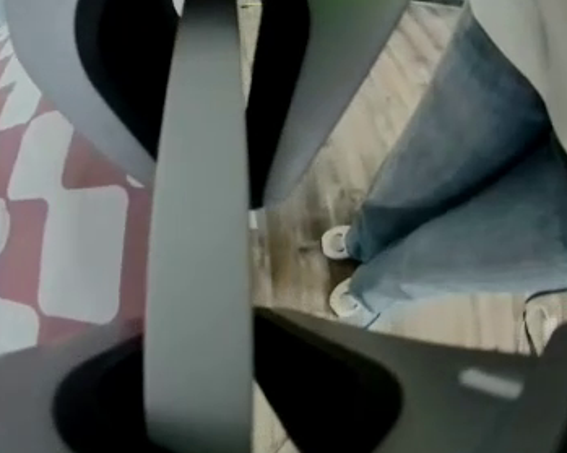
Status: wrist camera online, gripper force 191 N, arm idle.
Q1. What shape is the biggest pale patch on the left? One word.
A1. Rectangular

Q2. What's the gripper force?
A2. The gripper force is 191 N.

Q3. Report the depth value at the spot at column 202, row 228. (Unit: centimetres)
A3. 5.8

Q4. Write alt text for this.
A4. A person in blue jeans and white shoes stands on a wood-look floor, seen past grey gripper parts.

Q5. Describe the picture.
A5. Grey and black gripper parts fill much of the view, with a red and white patterned surface on the left and a person's jeans-clad legs on a wood-look floor to the right.

Q6. Give me the range from the camera to the surface at column 259, row 179. (Unit: centimetres)
A6. 8.3

